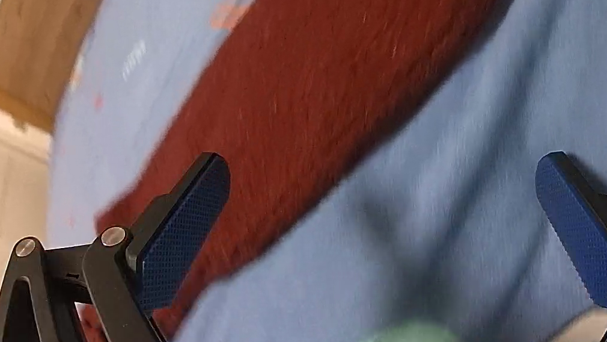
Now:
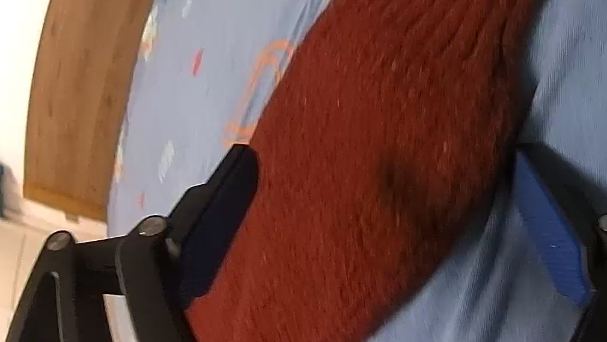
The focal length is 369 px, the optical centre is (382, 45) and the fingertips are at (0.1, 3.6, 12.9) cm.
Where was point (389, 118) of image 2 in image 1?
out of view
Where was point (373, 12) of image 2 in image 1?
out of view
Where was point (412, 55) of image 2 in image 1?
out of view
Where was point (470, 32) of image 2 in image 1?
out of view
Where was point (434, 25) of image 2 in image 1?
out of view
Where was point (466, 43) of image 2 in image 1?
out of view
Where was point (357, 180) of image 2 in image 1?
[358, 23]
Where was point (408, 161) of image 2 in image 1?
out of view
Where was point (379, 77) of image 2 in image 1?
out of view
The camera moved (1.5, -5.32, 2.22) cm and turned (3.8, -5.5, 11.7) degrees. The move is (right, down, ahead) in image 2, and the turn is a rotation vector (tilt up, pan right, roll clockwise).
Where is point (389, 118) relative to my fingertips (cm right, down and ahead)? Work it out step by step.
Match in image 1: out of view, so can't triangulate
Estimated depth: about 14.8 cm
Right of the camera = (x - centre x) * depth / focal length = (389 - 382) * 14.8 / 369 = 0.3 cm
Down from the camera = (y - centre y) * depth / focal length = (118 - 45) * 14.8 / 369 = 2.9 cm
Offset = (right, down, depth) - fingertips = (0.3, 2.9, 14.8) - (0.1, 3.6, 12.9) = (0.2, -0.7, 1.9) cm
Between the fingers? no
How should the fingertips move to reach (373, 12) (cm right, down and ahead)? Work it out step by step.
Match in image 1: out of view, so can't triangulate
Estimated depth: about 18.4 cm
Right of the camera = (x - centre x) * depth / focal length = (373 - 382) * 18.4 / 369 = -0.4 cm
Down from the camera = (y - centre y) * depth / focal length = (12 - 45) * 18.4 / 369 = -1.6 cm
Offset = (right, down, depth) - fingertips = (-0.4, -1.6, 18.4) - (0.1, 3.6, 12.9) = (-0.5, -5.2, 5.5) cm
Between the fingers? no
